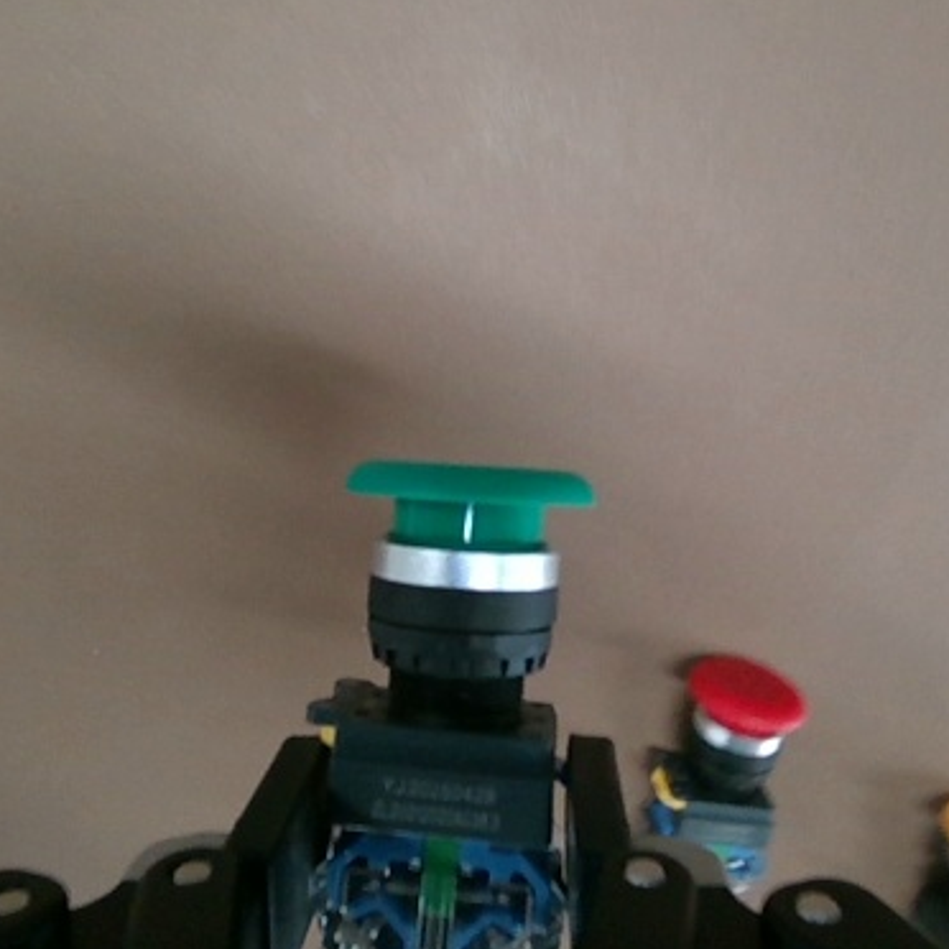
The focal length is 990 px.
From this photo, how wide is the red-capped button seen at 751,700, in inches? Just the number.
1.5
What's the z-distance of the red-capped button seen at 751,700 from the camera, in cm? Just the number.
31.7
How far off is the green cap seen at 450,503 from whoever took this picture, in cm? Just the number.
15.1
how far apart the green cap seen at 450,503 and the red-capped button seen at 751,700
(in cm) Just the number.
20.1
